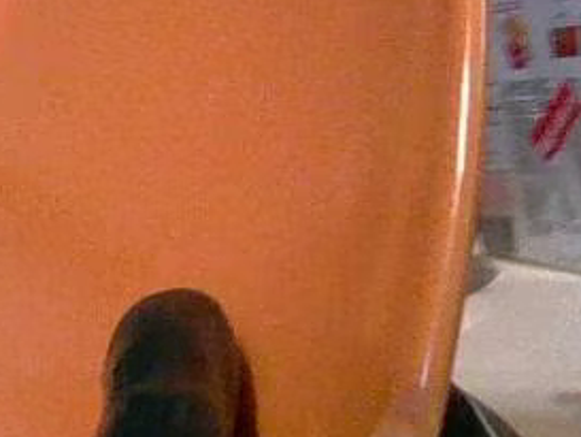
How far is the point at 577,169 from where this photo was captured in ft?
1.358

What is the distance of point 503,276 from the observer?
455 millimetres

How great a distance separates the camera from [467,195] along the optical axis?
0.068m

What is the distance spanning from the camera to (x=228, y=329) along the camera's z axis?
0.314 ft

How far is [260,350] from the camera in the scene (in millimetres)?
95

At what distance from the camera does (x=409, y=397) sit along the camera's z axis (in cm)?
6.5

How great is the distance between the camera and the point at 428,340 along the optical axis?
0.216 ft
